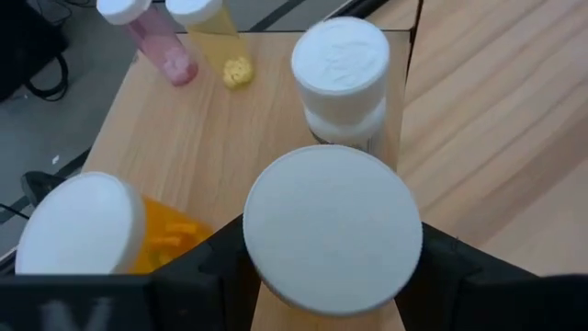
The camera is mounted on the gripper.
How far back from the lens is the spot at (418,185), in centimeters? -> about 28.7 centimeters
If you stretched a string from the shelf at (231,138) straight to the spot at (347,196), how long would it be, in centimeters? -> about 11.5 centimeters
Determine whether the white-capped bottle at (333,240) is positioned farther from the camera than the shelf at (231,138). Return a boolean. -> false
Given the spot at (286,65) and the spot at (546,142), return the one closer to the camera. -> the spot at (286,65)
